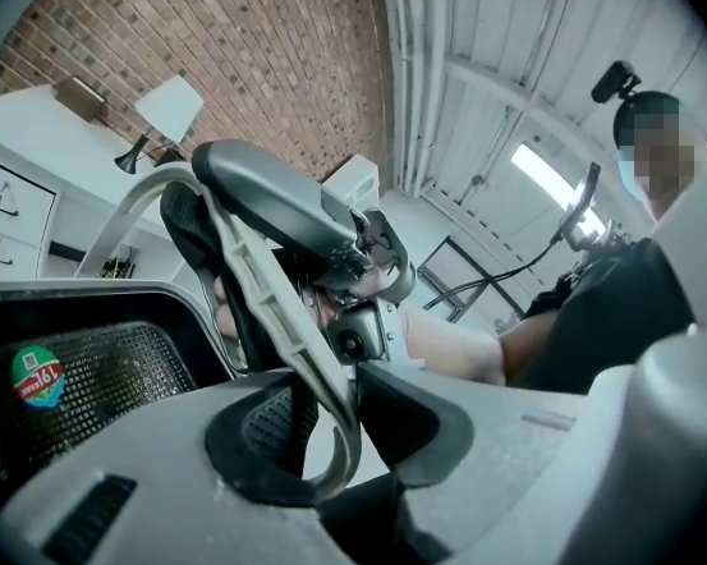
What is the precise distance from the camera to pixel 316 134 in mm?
1228

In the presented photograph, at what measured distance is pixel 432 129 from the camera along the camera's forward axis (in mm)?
1481

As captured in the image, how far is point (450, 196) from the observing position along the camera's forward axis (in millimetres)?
2645

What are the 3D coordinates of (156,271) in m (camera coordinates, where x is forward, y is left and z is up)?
(0.655, 0.925, 0.035)

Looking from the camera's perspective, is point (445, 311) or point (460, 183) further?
point (445, 311)

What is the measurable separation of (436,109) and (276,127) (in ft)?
4.423

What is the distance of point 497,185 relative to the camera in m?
1.826

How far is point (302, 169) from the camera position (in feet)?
4.655

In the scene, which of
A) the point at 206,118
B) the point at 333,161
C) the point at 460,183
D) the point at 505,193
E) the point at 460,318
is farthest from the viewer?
the point at 460,318

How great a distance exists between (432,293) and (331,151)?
241.5 centimetres

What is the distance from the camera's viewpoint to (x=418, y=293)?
296.2 centimetres

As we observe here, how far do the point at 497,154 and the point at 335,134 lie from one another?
161.4 centimetres

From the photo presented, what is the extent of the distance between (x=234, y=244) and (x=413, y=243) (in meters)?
2.943

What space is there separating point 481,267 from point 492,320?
84.9 cm

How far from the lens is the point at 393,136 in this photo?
74.51 inches

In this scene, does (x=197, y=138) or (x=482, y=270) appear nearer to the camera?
(x=197, y=138)

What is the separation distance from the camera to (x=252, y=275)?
6.9 cm

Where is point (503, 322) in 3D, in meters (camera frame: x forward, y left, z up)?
(2.685, -2.370, -0.663)

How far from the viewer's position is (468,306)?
2.787 meters

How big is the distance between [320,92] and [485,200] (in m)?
2.295

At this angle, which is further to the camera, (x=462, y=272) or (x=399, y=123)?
(x=462, y=272)

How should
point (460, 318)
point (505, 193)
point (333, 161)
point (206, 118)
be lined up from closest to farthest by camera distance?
point (206, 118) → point (333, 161) → point (505, 193) → point (460, 318)

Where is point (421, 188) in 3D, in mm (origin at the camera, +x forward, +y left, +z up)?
(2617, -1021, 1373)
